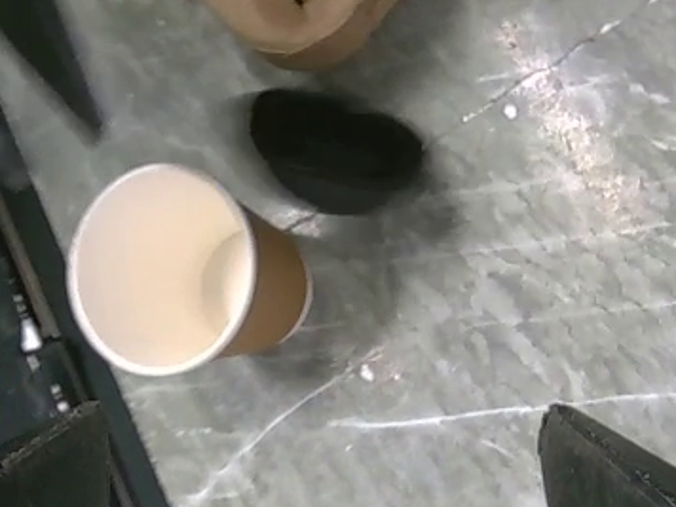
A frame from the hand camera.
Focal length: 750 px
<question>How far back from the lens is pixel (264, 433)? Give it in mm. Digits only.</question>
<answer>383</answer>
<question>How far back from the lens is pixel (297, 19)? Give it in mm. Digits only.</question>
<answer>363</answer>
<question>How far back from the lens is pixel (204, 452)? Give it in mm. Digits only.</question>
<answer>394</answer>
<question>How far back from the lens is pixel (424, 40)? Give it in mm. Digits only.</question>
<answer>382</answer>
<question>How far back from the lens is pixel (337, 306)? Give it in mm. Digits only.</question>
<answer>378</answer>
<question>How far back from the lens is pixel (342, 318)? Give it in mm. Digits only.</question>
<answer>376</answer>
